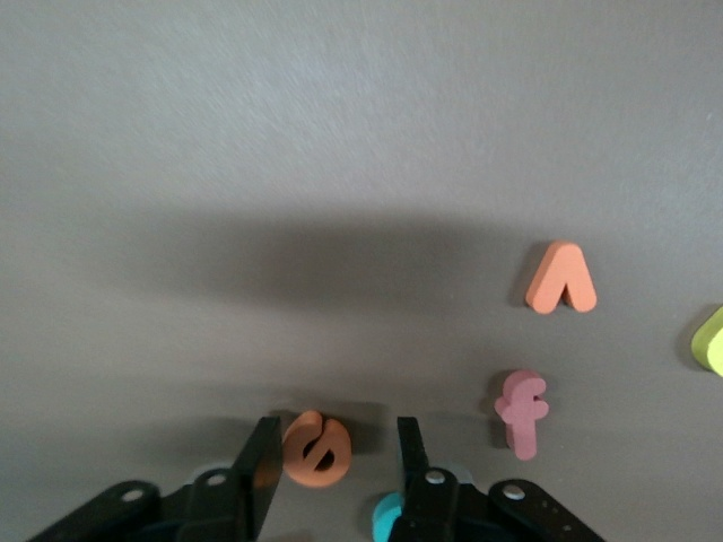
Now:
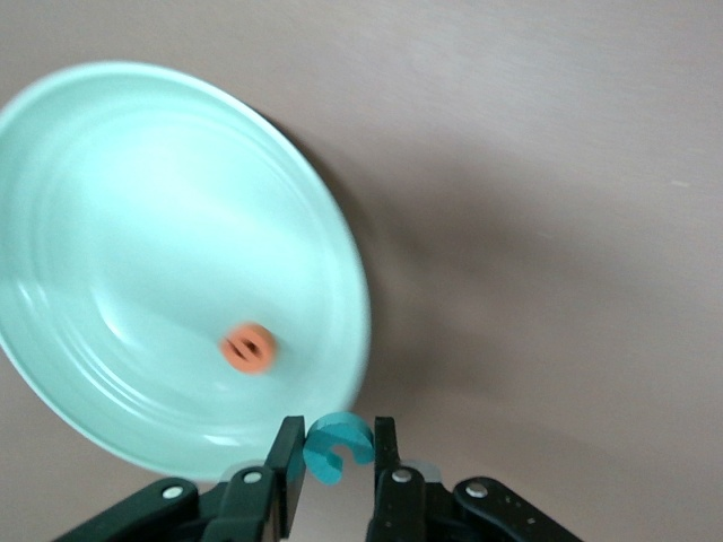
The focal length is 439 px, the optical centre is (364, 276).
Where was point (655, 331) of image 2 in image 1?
[111, 165]
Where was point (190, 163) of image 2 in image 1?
out of view
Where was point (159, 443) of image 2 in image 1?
out of view
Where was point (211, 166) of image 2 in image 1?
out of view
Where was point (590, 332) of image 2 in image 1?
[35, 192]
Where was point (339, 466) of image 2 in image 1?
moved
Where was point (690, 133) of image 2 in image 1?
out of view
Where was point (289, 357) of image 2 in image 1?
out of view
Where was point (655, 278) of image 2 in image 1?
[68, 89]
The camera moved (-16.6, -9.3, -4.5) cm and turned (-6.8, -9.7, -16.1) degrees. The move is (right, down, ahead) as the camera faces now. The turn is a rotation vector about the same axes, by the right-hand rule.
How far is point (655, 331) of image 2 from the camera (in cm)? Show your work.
Same point in image 1: (111, 165)
Lens distortion: small
Without the rotation = (111, 165) rotated by (6.8, 9.7, 16.1) degrees = (238, 64)
Disparity in x = 238 - 655 = -417 px
Pixels from centre = 238 - 364 = -126 px
Depth = (focal length × move right - pixels from centre × move ahead) / disparity = (439 × (-16.6) - (-126) × (-4.5)) / (-417) = (-7287.4 - 567) / (-417) = -7854.4 / (-417) = 18.8 cm
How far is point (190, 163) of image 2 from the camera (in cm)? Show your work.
Same point in image 1: out of view, so can't triangulate
Depth by eye ≈ 19.0 cm
